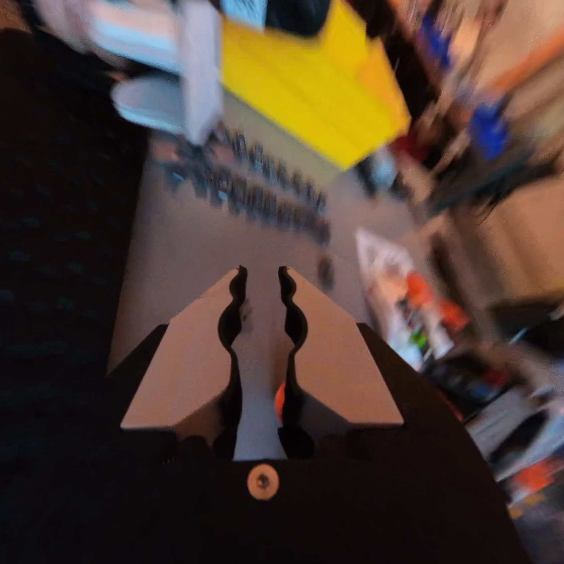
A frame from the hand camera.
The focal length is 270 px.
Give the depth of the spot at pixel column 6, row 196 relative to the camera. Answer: About 5.4 inches.
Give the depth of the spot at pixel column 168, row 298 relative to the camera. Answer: About 7.5 inches.
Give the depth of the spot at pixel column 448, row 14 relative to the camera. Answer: About 127.5 inches.
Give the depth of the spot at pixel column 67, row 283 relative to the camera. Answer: About 5.5 inches.
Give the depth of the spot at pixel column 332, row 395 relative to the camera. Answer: About 2.7 inches.
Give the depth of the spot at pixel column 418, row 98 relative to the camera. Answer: About 90.9 inches.
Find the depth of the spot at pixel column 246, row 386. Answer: About 7.8 inches.
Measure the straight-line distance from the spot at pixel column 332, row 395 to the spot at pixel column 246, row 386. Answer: About 5.7 inches.
